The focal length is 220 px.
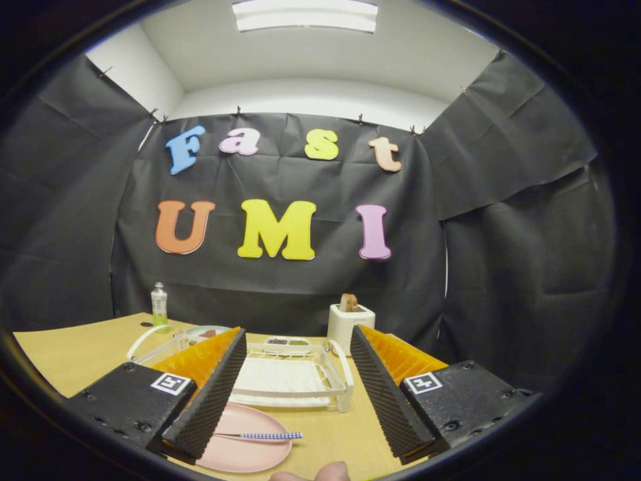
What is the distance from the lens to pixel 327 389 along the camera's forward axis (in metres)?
0.347

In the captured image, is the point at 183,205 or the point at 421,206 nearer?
the point at 183,205

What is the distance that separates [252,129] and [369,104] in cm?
86.4

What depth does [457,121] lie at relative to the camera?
32.16 inches

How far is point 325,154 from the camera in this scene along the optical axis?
1085 mm

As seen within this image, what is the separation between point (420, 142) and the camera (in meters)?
1.191

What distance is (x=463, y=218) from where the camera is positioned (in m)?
0.905

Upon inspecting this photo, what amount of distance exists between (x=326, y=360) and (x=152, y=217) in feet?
3.419

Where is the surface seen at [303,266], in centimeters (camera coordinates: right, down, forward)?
(-7.5, 13.2, 96.0)

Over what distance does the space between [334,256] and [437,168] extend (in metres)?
0.872

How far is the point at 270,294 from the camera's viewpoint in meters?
0.895

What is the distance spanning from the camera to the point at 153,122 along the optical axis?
82.7cm

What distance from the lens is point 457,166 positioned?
0.906 m

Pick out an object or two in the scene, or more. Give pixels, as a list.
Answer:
- table (68, 351)

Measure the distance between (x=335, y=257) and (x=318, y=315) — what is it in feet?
1.034

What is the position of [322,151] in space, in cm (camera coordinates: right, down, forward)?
(2.2, -55.4, 108.5)

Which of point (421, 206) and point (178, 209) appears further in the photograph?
point (421, 206)

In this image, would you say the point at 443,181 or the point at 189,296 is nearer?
the point at 189,296
